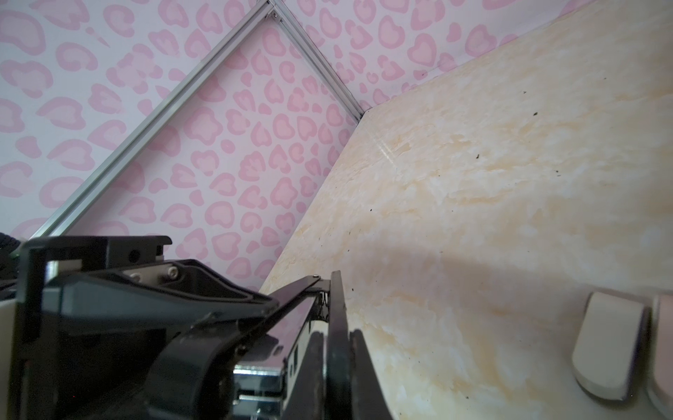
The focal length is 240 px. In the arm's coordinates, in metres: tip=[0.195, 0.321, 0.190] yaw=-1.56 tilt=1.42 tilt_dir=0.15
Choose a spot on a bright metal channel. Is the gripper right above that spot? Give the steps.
Bright metal channel: pixel (258, 365)
Going straight down, the gripper lands: below the picture
Gap right in the picture ≈ -0.012 m
Gap up in the picture ≈ -0.010 m, after correcting for the viewing angle (in raw pixels, the point is above the landing spot)
Picture right, in the arm's axes = (cos(yaw), sin(yaw)) = (cos(-1.56), sin(-1.56)) = (0.011, -1.000)
Picture up, in the arm's axes = (-sin(yaw), cos(yaw)) = (1.000, 0.011)
Move = gap right × picture right + gap up × picture up = -0.012 × (0.011, -1.000) + (-0.010) × (1.000, 0.011) = (-0.010, 0.012) m
Target = tip + move = (0.195, 0.321) + (-0.010, 0.012) = (0.185, 0.333) m
Length of the move = √((-0.010)² + 0.012²) = 0.016 m
Lined up (within 0.02 m)? 0.016 < 0.02, so yes
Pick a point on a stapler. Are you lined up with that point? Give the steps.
Stapler: pixel (335, 309)
Going straight down, the gripper lands: below the picture
Gap right in the picture ≈ 0.004 m
Gap up in the picture ≈ 0.012 m
Picture right, in the arm's axes = (cos(yaw), sin(yaw)) = (cos(-1.56), sin(-1.56)) = (0.011, -1.000)
Picture up, in the arm's axes = (-sin(yaw), cos(yaw)) = (1.000, 0.011)
Move = gap right × picture right + gap up × picture up = 0.004 × (0.011, -1.000) + 0.012 × (1.000, 0.011) = (0.012, -0.004) m
Target = tip + move = (0.195, 0.321) + (0.012, -0.004) = (0.207, 0.317) m
Length of the move = √(0.012² + (-0.004)²) = 0.013 m
Lined up (within 0.02 m)? 0.013 < 0.02, so yes
